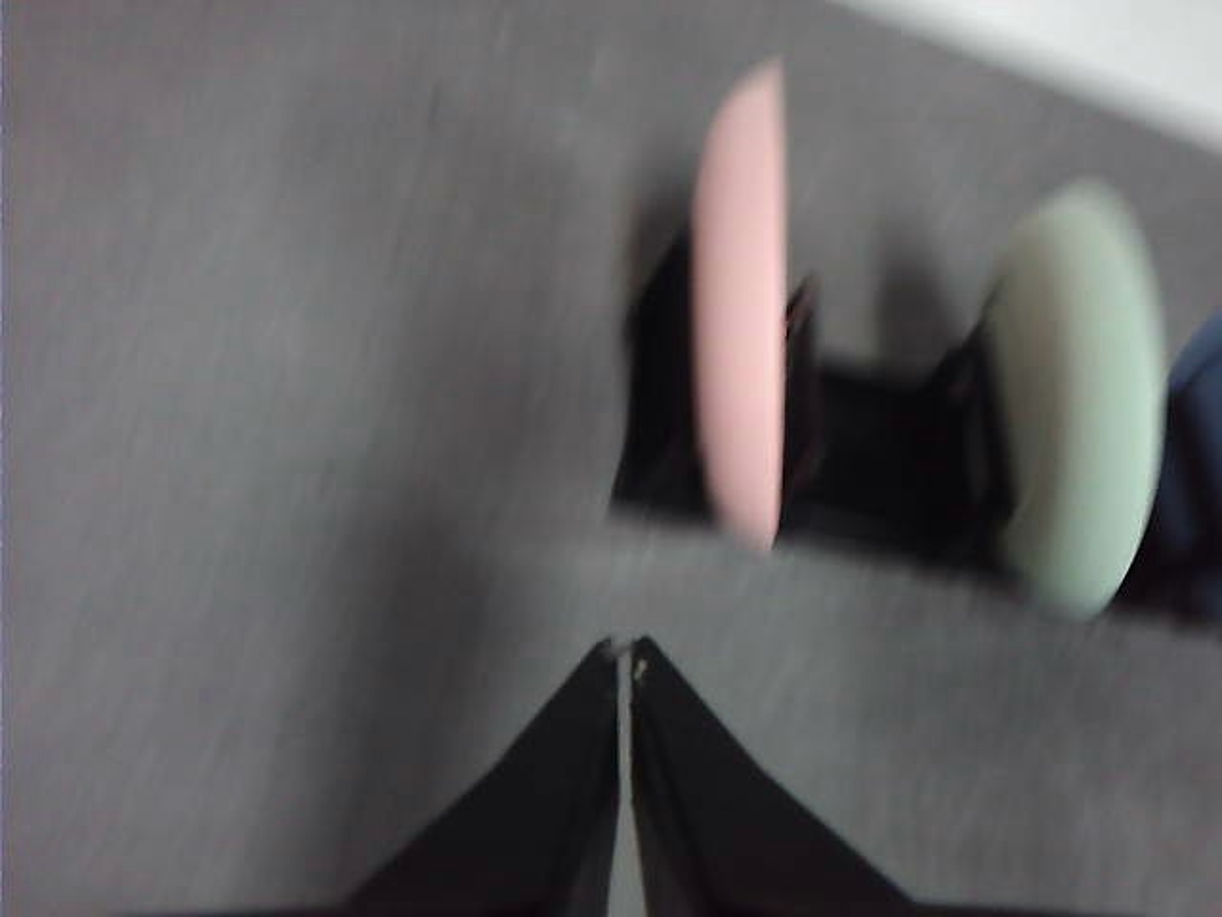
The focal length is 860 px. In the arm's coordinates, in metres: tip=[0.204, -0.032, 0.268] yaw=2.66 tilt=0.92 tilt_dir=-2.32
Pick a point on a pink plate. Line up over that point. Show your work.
Pink plate: pixel (743, 308)
Going straight down, the gripper lands at: (415, 848)
Error right in the picture: about 0.068 m
Error up in the picture: about 0.147 m
Picture right, in the arm's axes = (cos(yaw), sin(yaw)) = (cos(2.66), sin(2.66)) = (-0.886, 0.463)
Picture up, in the arm's axes = (-sin(yaw), cos(yaw)) = (-0.463, -0.886)
Move = error right * picture right + error up * picture up = 0.068 * (-0.886, 0.463) + 0.147 * (-0.463, -0.886) = (-0.128, -0.099) m
Target = tip + move = (0.204, -0.032) + (-0.128, -0.099) = (0.076, -0.131) m
Distance to move = sqrt((-0.128)^2 + (-0.099)^2) = 0.162 m
Lined up already (within 0.02 m)? 0.162 >= 0.02, so no
